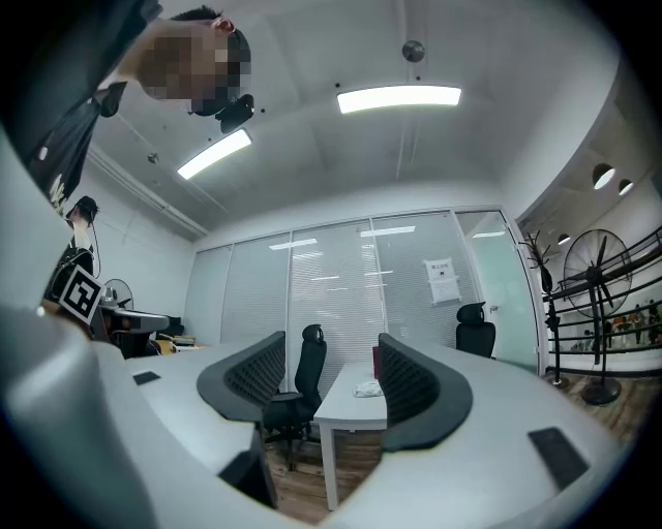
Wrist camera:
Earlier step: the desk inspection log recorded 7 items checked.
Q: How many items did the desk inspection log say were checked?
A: The log recorded 7 items checked.
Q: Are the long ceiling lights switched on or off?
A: Switched on.
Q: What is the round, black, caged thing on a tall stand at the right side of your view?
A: It is a large pedestal fan.
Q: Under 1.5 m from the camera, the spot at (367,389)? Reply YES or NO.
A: YES.
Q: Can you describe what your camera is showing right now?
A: A wide fisheye view of an office with white desks, black chairs, a glass partition with blinds, bright ceiling lights, and a person with a blurred face leaning in at the upper left.
